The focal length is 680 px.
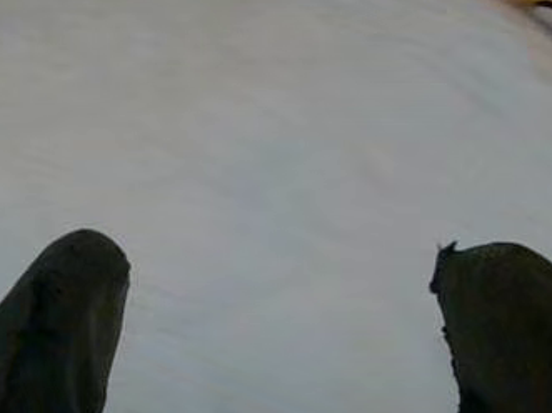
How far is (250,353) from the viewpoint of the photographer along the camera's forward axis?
1.036ft

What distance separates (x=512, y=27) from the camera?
1.845ft

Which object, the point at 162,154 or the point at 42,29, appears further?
the point at 42,29

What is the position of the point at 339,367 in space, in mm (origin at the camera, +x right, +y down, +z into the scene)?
(28, 74, 308)

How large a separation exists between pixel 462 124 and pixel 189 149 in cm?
18.0

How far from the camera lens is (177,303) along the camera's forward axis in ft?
1.101

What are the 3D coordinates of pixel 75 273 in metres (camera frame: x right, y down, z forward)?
(-0.026, 0.009, 0.086)

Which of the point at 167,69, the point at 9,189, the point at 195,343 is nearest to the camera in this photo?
the point at 195,343

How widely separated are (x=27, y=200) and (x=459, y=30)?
37.0cm

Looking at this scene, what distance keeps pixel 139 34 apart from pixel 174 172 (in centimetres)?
21.7

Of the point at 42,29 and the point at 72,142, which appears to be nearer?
the point at 72,142

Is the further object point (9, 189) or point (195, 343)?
point (9, 189)

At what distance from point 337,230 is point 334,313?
0.057 meters

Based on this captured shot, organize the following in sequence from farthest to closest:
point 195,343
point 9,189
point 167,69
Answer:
point 167,69 → point 9,189 → point 195,343

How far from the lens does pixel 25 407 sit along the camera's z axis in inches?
2.49

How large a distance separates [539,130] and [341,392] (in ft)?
0.771

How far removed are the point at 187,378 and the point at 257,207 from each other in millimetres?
113

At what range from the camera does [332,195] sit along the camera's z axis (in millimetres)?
391

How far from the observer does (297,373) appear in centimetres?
30.8

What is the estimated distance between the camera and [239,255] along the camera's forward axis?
0.356 m

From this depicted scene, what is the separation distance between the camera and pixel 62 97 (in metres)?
0.494

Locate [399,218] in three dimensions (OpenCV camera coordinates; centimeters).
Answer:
(6.7, 0.8, 37.4)

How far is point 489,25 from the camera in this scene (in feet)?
1.850
